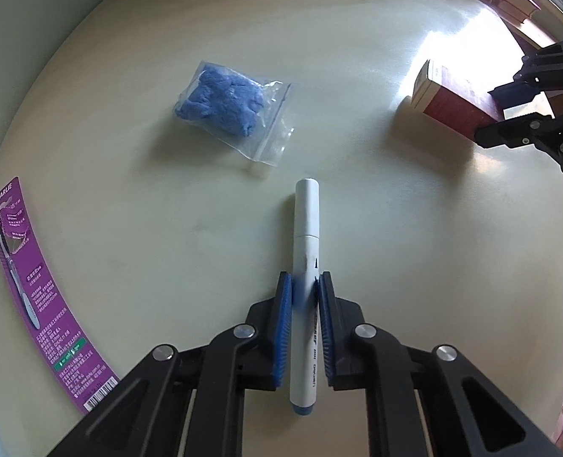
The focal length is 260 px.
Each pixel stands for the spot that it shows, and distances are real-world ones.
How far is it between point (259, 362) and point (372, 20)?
276 mm

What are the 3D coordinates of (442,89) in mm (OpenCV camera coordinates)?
(95, -84, 119)

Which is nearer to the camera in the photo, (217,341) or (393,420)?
(393,420)

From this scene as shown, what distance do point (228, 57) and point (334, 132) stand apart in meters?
0.103

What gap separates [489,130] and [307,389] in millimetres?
185

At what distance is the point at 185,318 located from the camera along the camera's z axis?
0.407ft

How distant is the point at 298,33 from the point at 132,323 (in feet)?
0.782

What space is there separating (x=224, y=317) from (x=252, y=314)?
0.040m

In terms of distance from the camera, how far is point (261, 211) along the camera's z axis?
0.448 ft

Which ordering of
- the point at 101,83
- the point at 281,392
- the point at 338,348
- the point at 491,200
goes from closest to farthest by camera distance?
the point at 338,348, the point at 281,392, the point at 491,200, the point at 101,83

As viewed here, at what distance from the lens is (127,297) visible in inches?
4.95

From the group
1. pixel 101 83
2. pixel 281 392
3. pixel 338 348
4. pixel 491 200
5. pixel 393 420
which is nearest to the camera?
pixel 393 420

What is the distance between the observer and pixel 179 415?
5.7cm

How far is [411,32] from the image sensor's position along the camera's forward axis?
0.178m

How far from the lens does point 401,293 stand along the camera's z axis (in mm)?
126

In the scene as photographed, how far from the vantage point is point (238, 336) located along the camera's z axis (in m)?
0.076

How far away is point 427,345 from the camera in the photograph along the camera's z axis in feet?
0.391

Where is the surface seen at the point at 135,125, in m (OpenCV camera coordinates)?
(-0.102, -0.069, 0.150)

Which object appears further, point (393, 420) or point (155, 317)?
point (155, 317)

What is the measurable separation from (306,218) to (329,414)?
106mm

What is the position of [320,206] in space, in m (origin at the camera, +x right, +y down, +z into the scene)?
(0.020, -0.012, 0.137)

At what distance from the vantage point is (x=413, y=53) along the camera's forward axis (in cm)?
16.9

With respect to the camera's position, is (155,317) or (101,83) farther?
(101,83)
